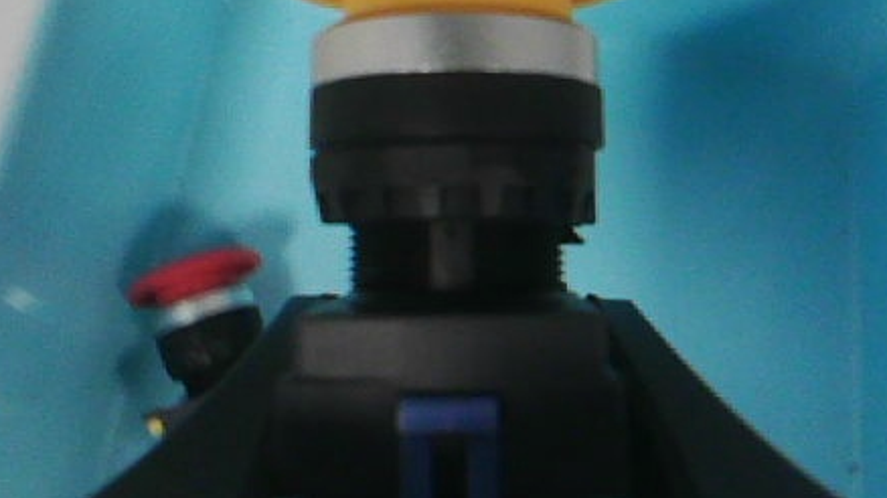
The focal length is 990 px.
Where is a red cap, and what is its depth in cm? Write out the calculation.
Position in the image: (213, 270)
Edge pixels: (128, 297), (259, 255)
Size in pixels = sqrt((259 - 128)^2 + (297 - 255)^2) = 138 px
Real size ≈ 3.8 cm
Depth = focal length * real size / size in pixels = 990 * 3.8 / 138 = 27.3 cm
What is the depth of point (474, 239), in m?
0.10
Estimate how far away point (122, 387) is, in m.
0.29
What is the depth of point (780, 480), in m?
0.08
